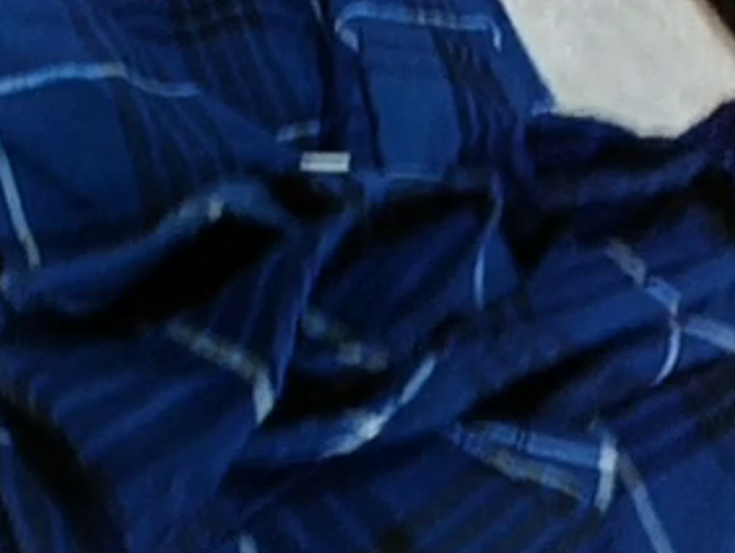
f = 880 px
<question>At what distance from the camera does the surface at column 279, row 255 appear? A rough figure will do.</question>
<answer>17 cm</answer>
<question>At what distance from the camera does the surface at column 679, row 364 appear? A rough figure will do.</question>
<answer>25 cm</answer>
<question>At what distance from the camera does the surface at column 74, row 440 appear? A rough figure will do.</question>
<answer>16 cm</answer>
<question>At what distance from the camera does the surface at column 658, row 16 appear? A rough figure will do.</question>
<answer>47 cm</answer>
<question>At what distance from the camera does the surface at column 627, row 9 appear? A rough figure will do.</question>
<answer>46 cm</answer>
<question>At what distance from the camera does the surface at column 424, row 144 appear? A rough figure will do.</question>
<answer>27 cm</answer>
